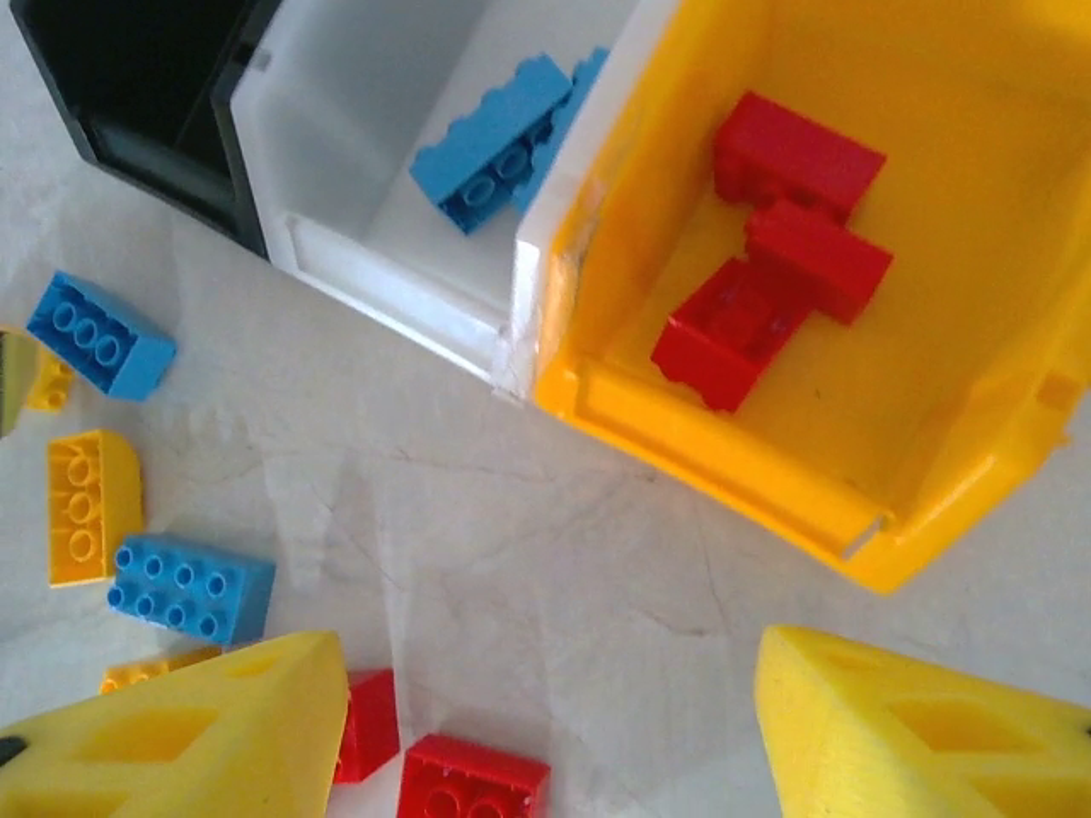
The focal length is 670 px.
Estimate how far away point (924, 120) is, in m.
0.22
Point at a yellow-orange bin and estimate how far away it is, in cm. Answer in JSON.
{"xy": [892, 425], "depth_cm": 21.5}
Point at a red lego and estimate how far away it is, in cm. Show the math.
Location: (452, 776)
Endpoints: (403, 776), (548, 776)
Apparent span = 548 − 403 = 145 px
True span ≈ 4.9 cm
Distance = focal length × true span ÷ apparent span = 670 × 4.9 ÷ 145 = 22.6 cm
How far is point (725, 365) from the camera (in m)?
0.20
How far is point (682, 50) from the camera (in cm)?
17.1
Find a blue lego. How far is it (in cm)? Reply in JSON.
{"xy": [96, 333], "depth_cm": 29.3}
